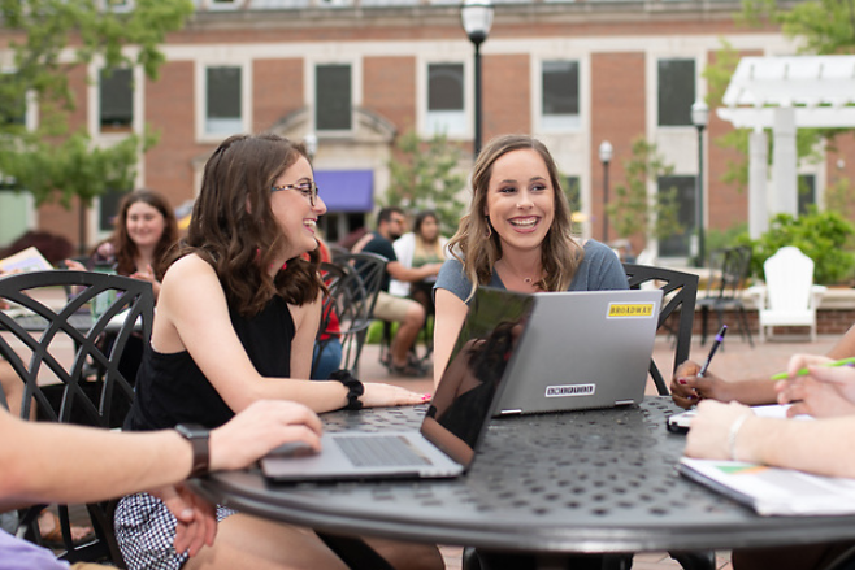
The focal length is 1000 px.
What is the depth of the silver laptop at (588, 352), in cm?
224.4
